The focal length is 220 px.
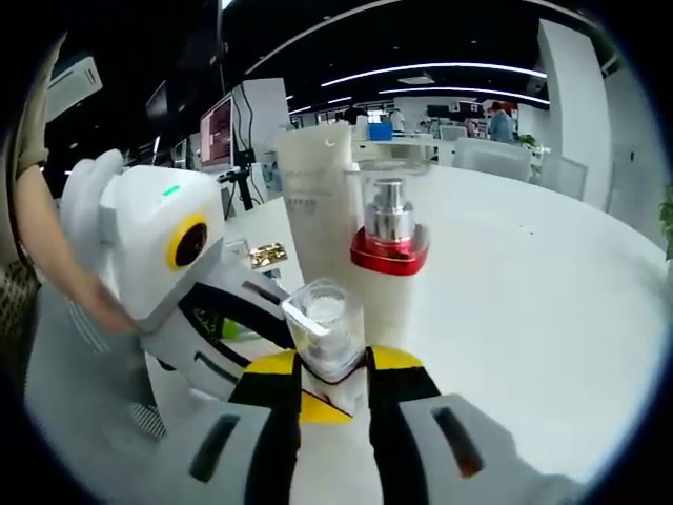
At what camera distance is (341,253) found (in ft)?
0.423

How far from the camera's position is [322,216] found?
0.408ft

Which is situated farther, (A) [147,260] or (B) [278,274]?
(B) [278,274]

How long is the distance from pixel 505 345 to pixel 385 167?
0.207 m

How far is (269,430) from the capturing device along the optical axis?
0.157 feet

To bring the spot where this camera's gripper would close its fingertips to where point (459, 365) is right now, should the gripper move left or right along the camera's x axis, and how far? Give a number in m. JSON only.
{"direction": "right", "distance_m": 0.100}

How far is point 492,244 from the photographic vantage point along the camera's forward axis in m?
0.305

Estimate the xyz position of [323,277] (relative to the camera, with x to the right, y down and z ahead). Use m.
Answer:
(-0.007, 0.016, 0.145)

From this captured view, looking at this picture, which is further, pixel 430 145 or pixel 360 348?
pixel 430 145

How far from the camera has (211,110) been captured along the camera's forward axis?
1.867ft

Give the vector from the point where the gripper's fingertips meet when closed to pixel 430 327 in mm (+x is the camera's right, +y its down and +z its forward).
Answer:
(87, 21, 73)

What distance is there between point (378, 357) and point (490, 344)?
0.515ft

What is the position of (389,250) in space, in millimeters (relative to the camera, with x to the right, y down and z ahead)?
(25, -1, 100)

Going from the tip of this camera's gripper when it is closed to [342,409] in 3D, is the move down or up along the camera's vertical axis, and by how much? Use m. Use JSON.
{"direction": "down", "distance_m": 0.043}

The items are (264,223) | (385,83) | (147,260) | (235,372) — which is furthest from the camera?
(385,83)

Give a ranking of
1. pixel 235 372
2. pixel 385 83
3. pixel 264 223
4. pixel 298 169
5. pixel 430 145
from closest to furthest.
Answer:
pixel 235 372 < pixel 298 169 < pixel 264 223 < pixel 430 145 < pixel 385 83

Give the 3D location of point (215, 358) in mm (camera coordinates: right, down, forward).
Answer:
(-63, 56, 95)

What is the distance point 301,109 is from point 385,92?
7.056 feet

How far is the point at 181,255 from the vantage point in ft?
0.248

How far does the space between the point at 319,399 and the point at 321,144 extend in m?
0.140

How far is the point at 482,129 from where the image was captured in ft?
9.874

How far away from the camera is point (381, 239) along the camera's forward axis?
10.2 centimetres

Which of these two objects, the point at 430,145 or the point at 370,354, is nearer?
the point at 370,354

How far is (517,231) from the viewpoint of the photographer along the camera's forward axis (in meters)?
0.327

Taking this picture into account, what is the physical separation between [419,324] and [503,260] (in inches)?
7.56

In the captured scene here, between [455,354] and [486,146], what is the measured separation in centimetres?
112.5

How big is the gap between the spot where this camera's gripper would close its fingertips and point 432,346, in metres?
0.104
